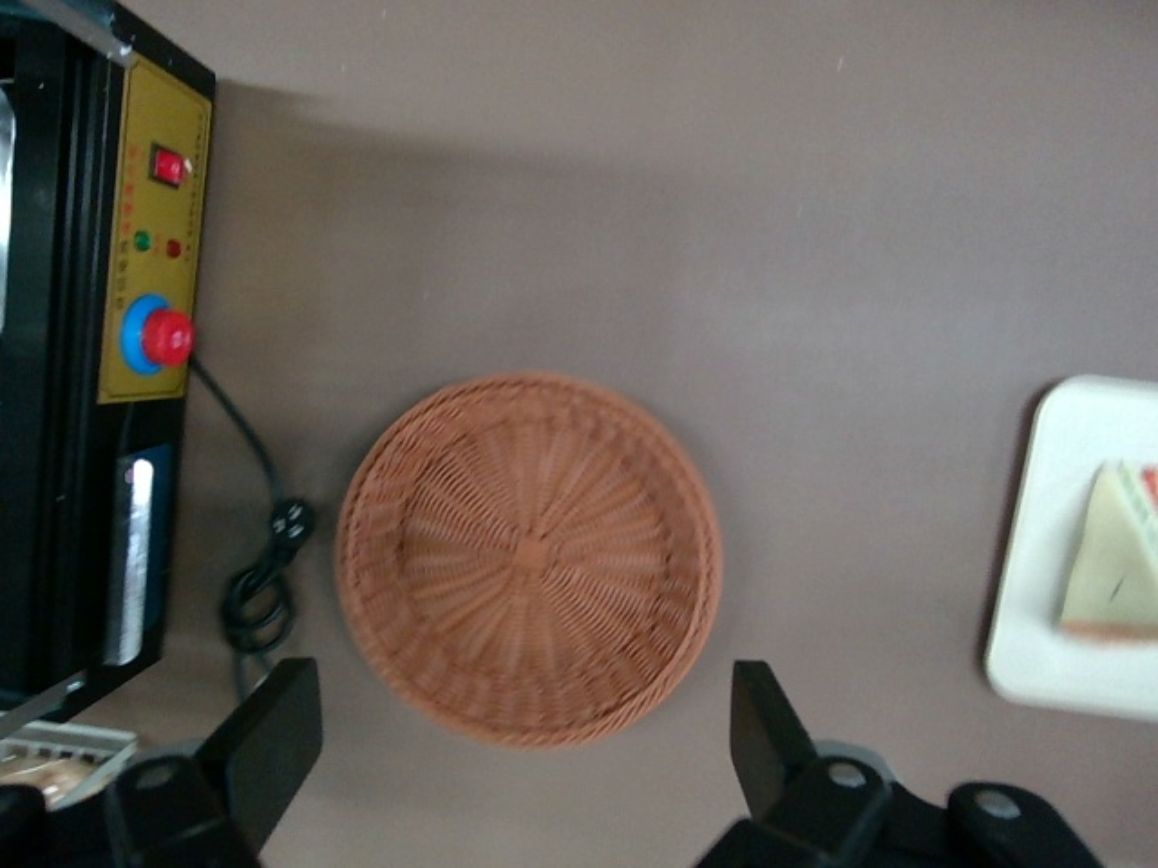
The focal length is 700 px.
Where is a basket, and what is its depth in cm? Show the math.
Pixel: (525, 556)
Opposite edges: (335, 560), (721, 560)
Apparent span = 721 − 335 = 386 px
Actual span ≈ 29.3 cm
Distance from the camera = focal length × actual span / apparent span = 700 × 29.3 / 386 = 53.1 cm
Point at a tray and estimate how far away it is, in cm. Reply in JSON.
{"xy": [1070, 669], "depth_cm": 57.4}
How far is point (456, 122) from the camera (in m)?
0.548
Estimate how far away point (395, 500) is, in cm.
55.8
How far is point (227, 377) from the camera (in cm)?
57.8
